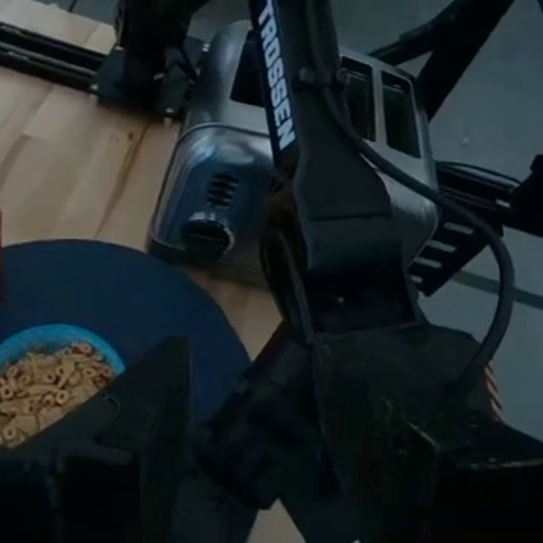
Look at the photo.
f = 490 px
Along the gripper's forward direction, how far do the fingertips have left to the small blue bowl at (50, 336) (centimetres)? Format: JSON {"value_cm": 28.8}
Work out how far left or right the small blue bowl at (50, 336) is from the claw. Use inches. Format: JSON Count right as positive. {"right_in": -6.1}
